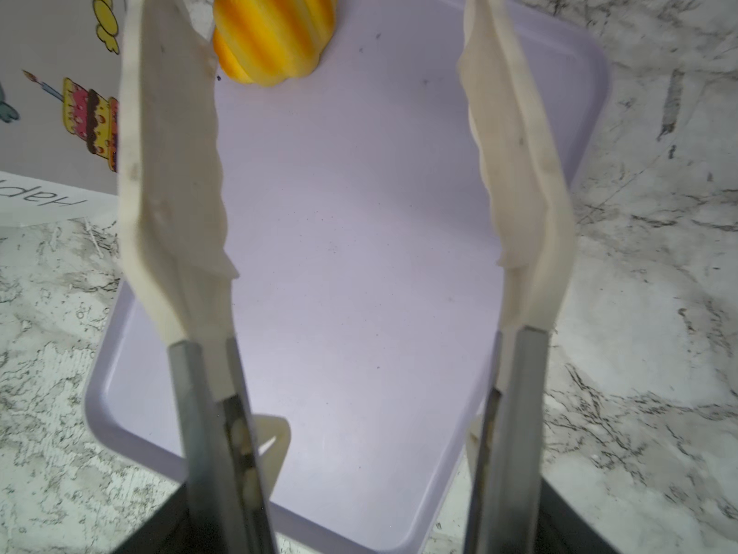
Can you tell how far the spot at pixel x=50, y=478 is from the camera?
Answer:
approximately 25.1 cm
Range to the spot at pixel x=226, y=536?
Answer:
approximately 6.5 cm
Camera distance of the spot at pixel x=677, y=437?
Answer:
approximately 22.3 cm
Along the viewing direction, how far away is the spot at pixel x=331, y=36?
Answer:
approximately 21.4 cm
